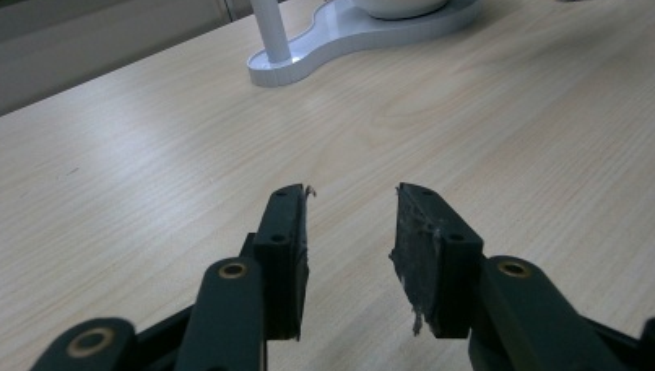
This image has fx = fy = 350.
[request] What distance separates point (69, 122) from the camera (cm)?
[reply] 31 centimetres.
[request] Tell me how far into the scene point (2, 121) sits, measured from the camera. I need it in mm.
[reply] Close to 343 millimetres.
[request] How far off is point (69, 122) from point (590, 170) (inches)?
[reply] My estimate is 15 inches.
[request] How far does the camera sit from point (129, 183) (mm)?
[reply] Roughly 221 millimetres.
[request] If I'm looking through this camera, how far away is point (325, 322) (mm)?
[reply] About 128 millimetres.
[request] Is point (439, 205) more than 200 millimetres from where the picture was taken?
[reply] no
